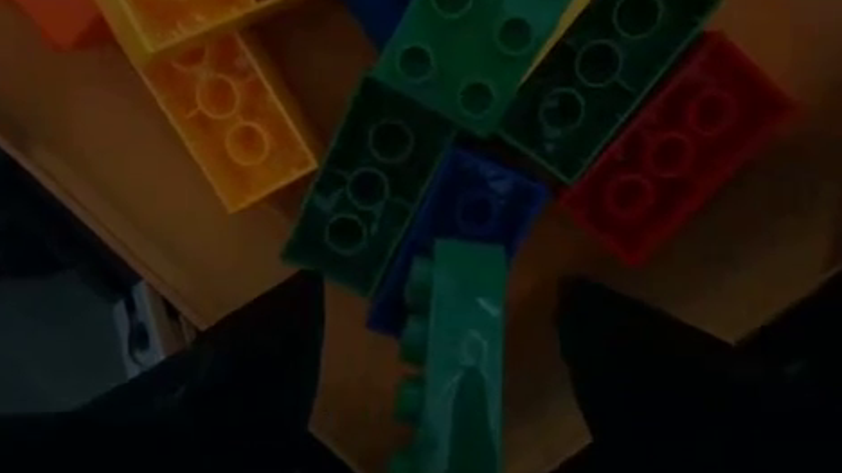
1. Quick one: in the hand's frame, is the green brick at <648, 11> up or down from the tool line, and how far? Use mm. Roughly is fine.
46 millimetres up
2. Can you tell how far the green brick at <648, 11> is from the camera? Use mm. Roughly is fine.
around 160 millimetres
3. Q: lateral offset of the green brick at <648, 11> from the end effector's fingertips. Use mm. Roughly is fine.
60 millimetres right
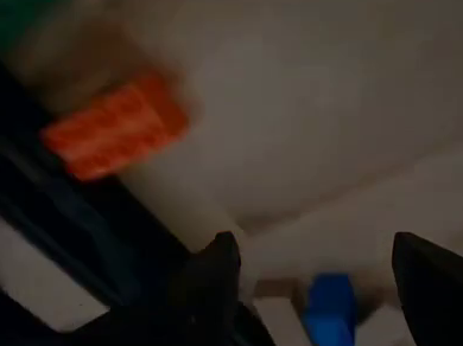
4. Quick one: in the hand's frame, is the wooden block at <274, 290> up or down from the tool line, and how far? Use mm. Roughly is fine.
90 millimetres down
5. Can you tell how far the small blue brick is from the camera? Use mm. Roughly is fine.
around 210 millimetres
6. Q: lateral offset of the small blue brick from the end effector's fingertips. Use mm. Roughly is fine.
15 millimetres right
